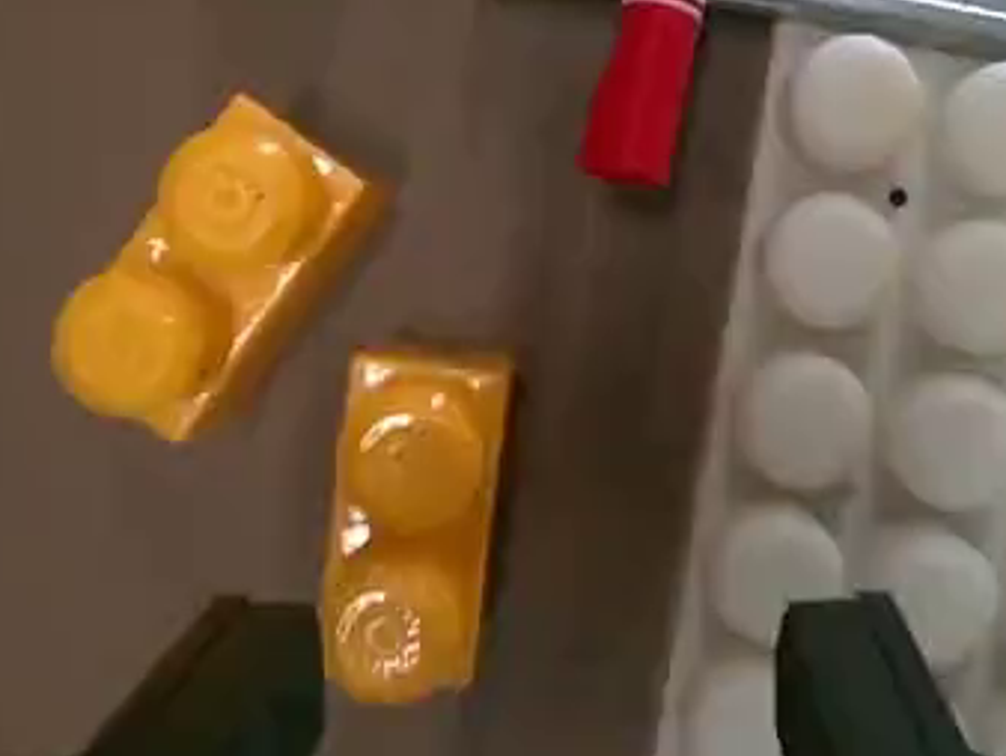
Question: Edge to edge, how wide is the yellow block in mm? Leave out the unit.
Answer: 31

Question: Measure the yellow block for me, longest side. I need it in mm. Leave out the unit.
Answer: 65

Question: Tell me the distance from the camera to the yellow block. I need it in mm. Leave out the unit.
Answer: 206

